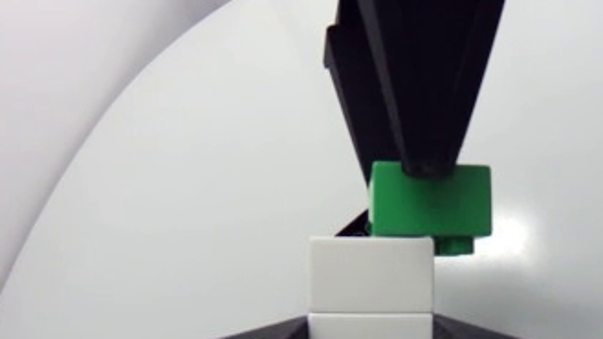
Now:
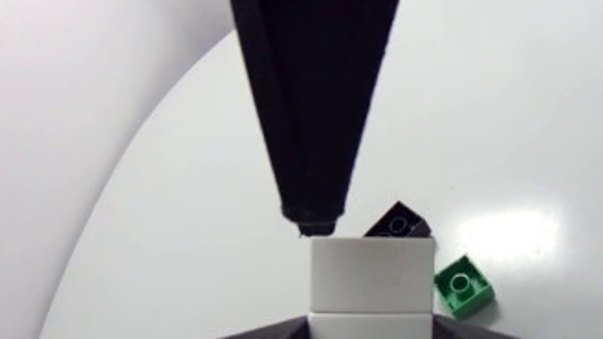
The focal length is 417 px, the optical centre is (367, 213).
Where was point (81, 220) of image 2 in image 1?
[53, 177]
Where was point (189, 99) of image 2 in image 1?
[178, 65]
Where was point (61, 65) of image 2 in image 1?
[53, 15]
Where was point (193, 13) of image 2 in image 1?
out of view
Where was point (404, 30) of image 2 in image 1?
hidden
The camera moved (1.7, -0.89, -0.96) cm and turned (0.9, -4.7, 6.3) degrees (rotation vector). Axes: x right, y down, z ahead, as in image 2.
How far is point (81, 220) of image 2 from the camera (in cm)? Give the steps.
Match in image 1: (53, 177)
Lens distortion: too large to triangulate
Estimated depth: about 65.1 cm
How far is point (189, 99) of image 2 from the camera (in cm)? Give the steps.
Match in image 1: (178, 65)
Lens distortion: too large to triangulate
Estimated depth: about 69.3 cm
